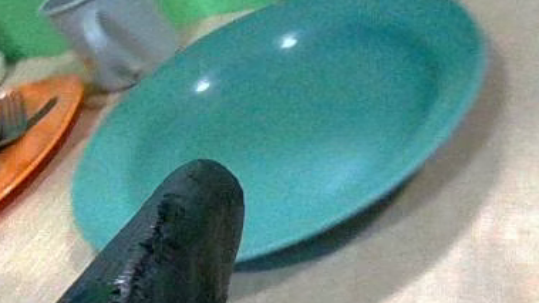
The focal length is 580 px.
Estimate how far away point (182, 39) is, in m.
0.49
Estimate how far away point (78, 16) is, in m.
0.41
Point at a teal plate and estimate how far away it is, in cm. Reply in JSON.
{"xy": [305, 140], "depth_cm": 31.4}
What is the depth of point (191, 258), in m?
0.08
